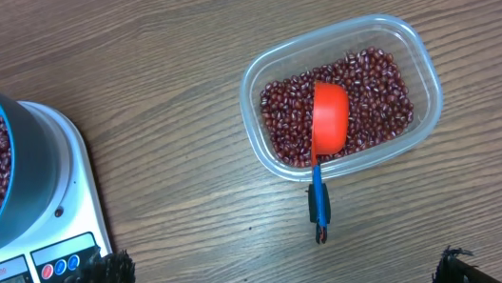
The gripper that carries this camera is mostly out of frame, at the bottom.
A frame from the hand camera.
Compute the x-y correction (gripper frame, no approach) needed to point the gripper at the orange scoop.
A) left 1.4 inches and up 0.1 inches B) right 1.4 inches and up 0.1 inches
=> B
For the gripper to line up with the bowl near 313,50, what vertical move in the tool frame is needed?
A) up 1.7 inches B) down 1.7 inches
=> A
how far left-right is the scale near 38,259 relative to the hand
A) right 9.8 inches B) left 9.8 inches
=> B
How far forward, along the gripper's axis, is the scale from the tips of the jaws?
A) 6.4 inches B) 10.3 inches C) 4.0 inches D) 2.5 inches
=> A
Looking at this frame, should the TCP go left to align with the bowl near 313,50?
A) No B) Yes
=> A
